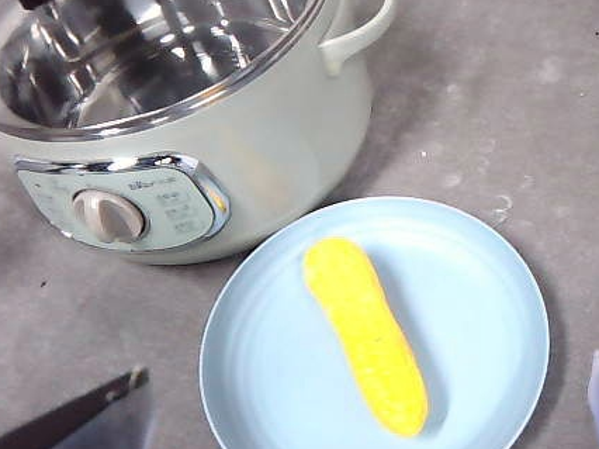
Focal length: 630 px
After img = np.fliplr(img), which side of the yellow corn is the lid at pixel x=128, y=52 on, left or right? Right.
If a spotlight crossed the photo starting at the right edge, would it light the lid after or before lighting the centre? After.
